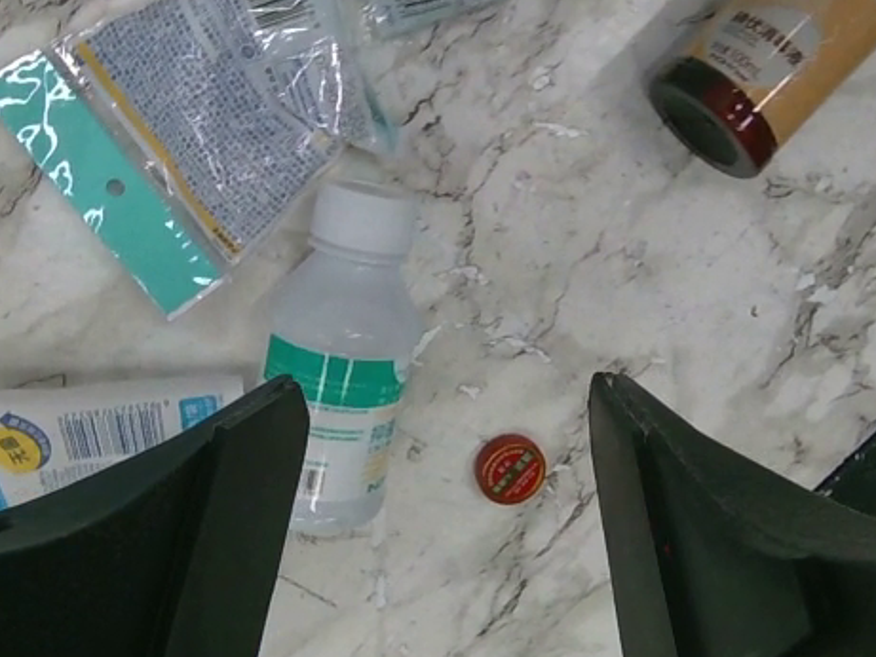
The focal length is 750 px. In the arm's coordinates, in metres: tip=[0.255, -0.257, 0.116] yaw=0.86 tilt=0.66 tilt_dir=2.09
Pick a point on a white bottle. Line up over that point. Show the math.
White bottle: pixel (342, 363)
Spot straight below the gripper: (396, 307)
Offset right in the image ≈ -0.017 m
Offset up in the image ≈ -0.013 m
Image right, in the arm's axes = (cos(yaw), sin(yaw)) = (cos(0.86), sin(0.86)) = (0.652, 0.758)
Image up, in the arm's axes = (-sin(yaw), cos(yaw)) = (-0.758, 0.652)
Move = offset right · image right + offset up · image up = -0.017 · (0.652, 0.758) + (-0.013) · (-0.758, 0.652) = (-0.001, -0.021) m
Goal = tip + move = (0.255, -0.257) + (-0.001, -0.021) = (0.254, -0.278) m
Distance to move = √((-0.001)² + (-0.021)²) = 0.021 m
Lined up already (within 0.02 m)? 0.021 ≥ 0.02, so no
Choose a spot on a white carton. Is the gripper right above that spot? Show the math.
White carton: pixel (57, 443)
Spot straight below the gripper: (396, 307)
Offset right in the image ≈ -0.098 m
Offset up in the image ≈ -0.041 m
Image right, in the arm's axes = (cos(yaw), sin(yaw)) = (cos(0.86), sin(0.86)) = (0.652, 0.758)
Image up, in the arm's axes = (-sin(yaw), cos(yaw)) = (-0.758, 0.652)
Move = offset right · image right + offset up · image up = -0.098 · (0.652, 0.758) + (-0.041) · (-0.758, 0.652) = (-0.033, -0.101) m
Goal = tip + move = (0.255, -0.257) + (-0.033, -0.101) = (0.222, -0.358) m
Distance to move = √((-0.033)² + (-0.101)²) = 0.106 m
Lined up (within 0.02 m)? 0.106 ≥ 0.02, so no
